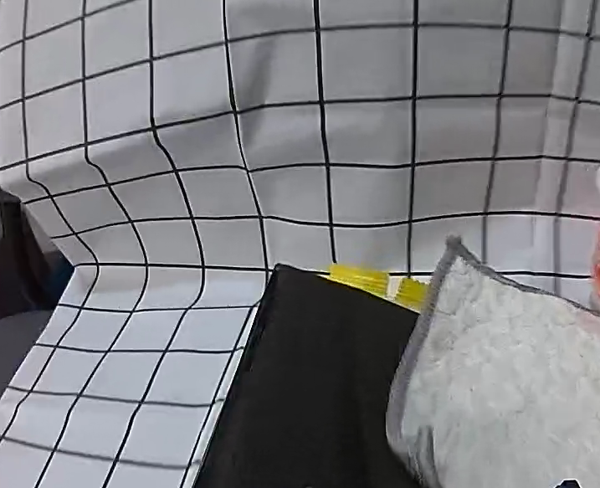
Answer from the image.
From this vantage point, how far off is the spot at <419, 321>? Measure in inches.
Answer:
Maybe 8.1in.
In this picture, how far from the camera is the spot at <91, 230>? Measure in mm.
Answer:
Maybe 369mm.
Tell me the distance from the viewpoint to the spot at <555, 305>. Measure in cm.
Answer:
About 21.8cm from the camera.
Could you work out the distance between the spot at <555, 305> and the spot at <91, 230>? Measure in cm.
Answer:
About 31.8cm apart.
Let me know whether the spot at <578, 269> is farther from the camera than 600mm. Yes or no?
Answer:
No.
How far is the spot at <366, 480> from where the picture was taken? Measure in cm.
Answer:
It's 15.3cm away.
